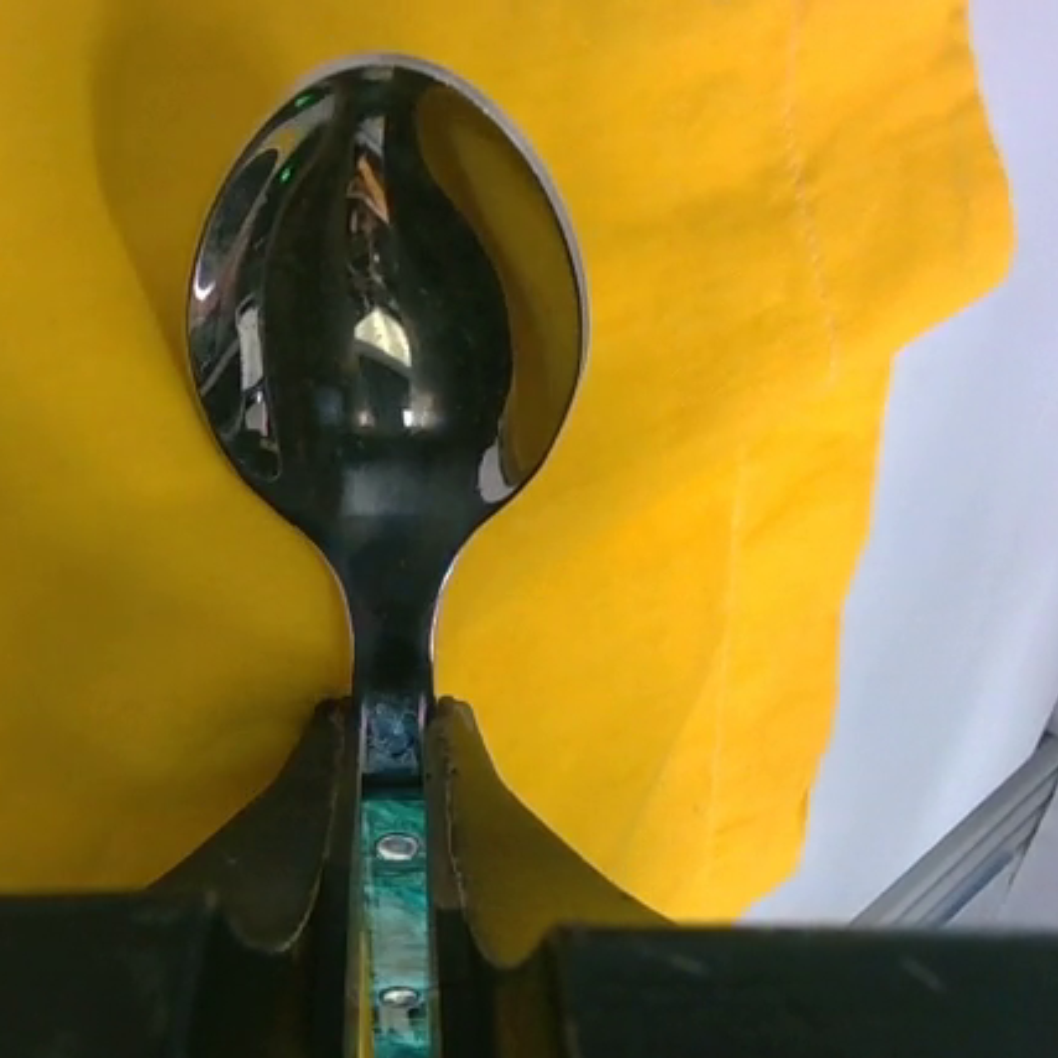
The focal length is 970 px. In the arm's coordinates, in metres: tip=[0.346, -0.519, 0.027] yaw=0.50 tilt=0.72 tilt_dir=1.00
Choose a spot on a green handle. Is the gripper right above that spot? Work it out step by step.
Green handle: pixel (397, 868)
Spot straight below the gripper: (393, 720)
Error right in the image ≈ -0.014 m
Error up in the image ≈ -0.007 m
Image right, in the arm's axes = (cos(yaw), sin(yaw)) = (cos(0.50), sin(0.50)) = (0.878, 0.479)
Image up, in the arm's axes = (-sin(yaw), cos(yaw)) = (-0.479, 0.878)
Move = error right × image right + error up × image up = -0.014 × (0.878, 0.479) + (-0.007) × (-0.479, 0.878) = (-0.009, -0.013) m
New position = tip + move = (0.346, -0.519) + (-0.009, -0.013) = (0.337, -0.532) m
Length of the move = √((-0.009)² + (-0.013)²) = 0.016 m
Lined up (within 0.02 m)? 0.016 < 0.02, so yes
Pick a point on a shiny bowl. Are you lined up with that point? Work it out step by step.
Shiny bowl: pixel (387, 276)
Spot straight below the gripper: (393, 720)
Error right in the image ≈ -0.006 m
Error up in the image ≈ 0.070 m
Image right, in the arm's axes = (cos(yaw), sin(yaw)) = (cos(0.50), sin(0.50)) = (0.878, 0.479)
Image up, in the arm's axes = (-sin(yaw), cos(yaw)) = (-0.479, 0.878)
Move = error right × image right + error up × image up = -0.006 × (0.878, 0.479) + 0.070 × (-0.479, 0.878) = (-0.039, 0.059) m
New position = tip + move = (0.346, -0.519) + (-0.039, 0.059) = (0.307, -0.460) m
Length of the move = √((-0.039)² + 0.059²) = 0.071 m
Lined up (within 0.02 m)? 0.071 ≥ 0.02, so no
